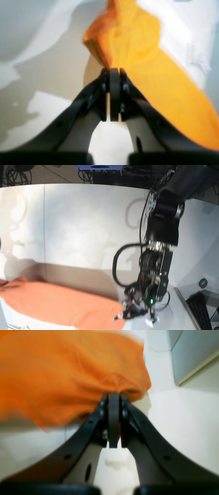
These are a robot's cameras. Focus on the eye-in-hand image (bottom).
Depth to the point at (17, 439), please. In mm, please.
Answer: 325 millimeters
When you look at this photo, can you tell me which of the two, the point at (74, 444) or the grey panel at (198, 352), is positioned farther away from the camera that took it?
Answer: the grey panel at (198, 352)
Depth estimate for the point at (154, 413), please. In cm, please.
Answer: 32.2 centimeters
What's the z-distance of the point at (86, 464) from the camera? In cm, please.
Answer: 6.8 centimeters
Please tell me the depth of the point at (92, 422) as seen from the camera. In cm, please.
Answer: 8.6 centimeters
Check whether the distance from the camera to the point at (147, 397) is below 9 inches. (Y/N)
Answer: N
